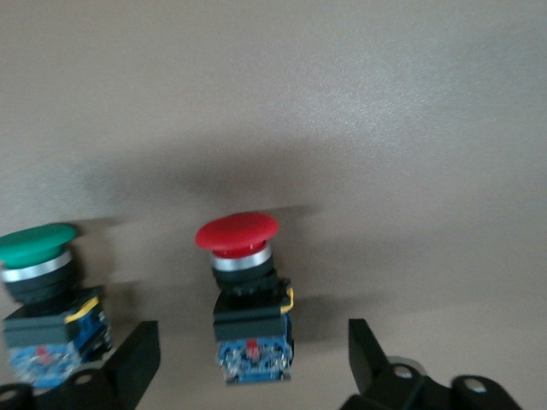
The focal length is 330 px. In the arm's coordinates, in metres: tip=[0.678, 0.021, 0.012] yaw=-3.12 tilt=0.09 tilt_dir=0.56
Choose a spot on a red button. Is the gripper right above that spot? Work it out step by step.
Red button: at (246, 295)
Spot straight below the gripper: (253, 326)
Gap right in the image ≈ -0.003 m
Gap up in the image ≈ 0.019 m
Image right, in the arm's axes = (cos(yaw), sin(yaw)) = (cos(-3.12), sin(-3.12)) = (-1.000, -0.022)
Image up, in the arm's axes = (-sin(yaw), cos(yaw)) = (0.022, -1.000)
Move = gap right × image right + gap up × image up = -0.003 × (-1.000, -0.022) + 0.019 × (0.022, -1.000) = (0.003, -0.019) m
Goal = tip + move = (0.678, 0.021) + (0.003, -0.019) = (0.681, 0.002) m
Length of the move = √(0.003² + (-0.019)²) = 0.019 m
Lined up (within 0.02 m)? 0.019 < 0.02, so yes
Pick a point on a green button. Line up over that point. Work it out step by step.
Green button: at (43, 291)
Spot straight below the gripper: (253, 326)
Gap right in the image ≈ -0.101 m
Gap up in the image ≈ 0.020 m
Image right, in the arm's axes = (cos(yaw), sin(yaw)) = (cos(-3.12), sin(-3.12)) = (-1.000, -0.022)
Image up, in the arm's axes = (-sin(yaw), cos(yaw)) = (0.022, -1.000)
Move = gap right × image right + gap up × image up = -0.101 × (-1.000, -0.022) + 0.020 × (0.022, -1.000) = (0.101, -0.018) m
Goal = tip + move = (0.678, 0.021) + (0.101, -0.018) = (0.779, 0.003) m
Length of the move = √(0.101² + (-0.018)²) = 0.103 m
Already lined up (within 0.02 m)? 0.103 ≥ 0.02, so no
